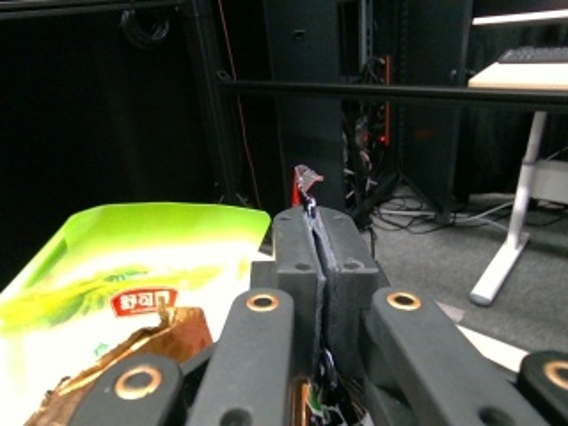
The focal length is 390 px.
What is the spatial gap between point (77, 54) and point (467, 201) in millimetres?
1750

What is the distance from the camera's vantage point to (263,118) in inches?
61.06

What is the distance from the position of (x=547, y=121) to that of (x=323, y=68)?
0.77 m

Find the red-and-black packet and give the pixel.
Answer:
(306, 183)

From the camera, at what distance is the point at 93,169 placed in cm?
119.9

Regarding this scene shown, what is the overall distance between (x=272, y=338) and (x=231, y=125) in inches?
56.83

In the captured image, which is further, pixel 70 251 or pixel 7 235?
pixel 7 235

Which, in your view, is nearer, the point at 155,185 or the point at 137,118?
the point at 137,118

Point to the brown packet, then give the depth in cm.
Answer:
(153,343), 15.3 cm

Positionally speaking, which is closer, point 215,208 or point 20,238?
point 215,208

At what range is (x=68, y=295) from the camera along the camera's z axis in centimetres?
20.6

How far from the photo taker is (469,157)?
1.82 m

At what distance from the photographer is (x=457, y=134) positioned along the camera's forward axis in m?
1.43

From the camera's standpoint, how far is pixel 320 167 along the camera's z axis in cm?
162.2

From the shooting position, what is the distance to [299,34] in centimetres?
138.4

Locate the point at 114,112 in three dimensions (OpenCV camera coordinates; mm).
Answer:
(-544, -322, 1221)

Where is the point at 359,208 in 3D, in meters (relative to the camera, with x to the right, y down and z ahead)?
(0.346, -0.020, 1.779)

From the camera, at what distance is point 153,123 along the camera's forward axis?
1343 millimetres

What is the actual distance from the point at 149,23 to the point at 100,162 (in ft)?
1.61

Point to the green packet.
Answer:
(141, 258)
